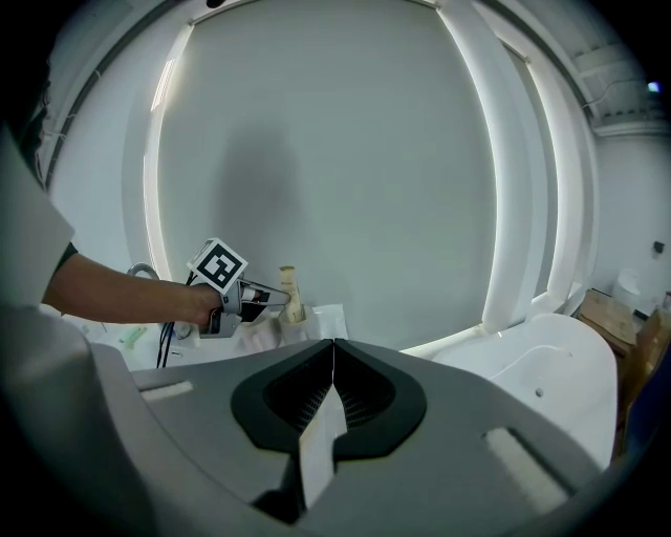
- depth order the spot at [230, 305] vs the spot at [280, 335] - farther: spot at [280, 335]
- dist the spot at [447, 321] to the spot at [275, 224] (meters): 0.844
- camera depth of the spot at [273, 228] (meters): 0.486
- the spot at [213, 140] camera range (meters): 0.388
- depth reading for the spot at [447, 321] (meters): 0.645
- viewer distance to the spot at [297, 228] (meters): 0.493
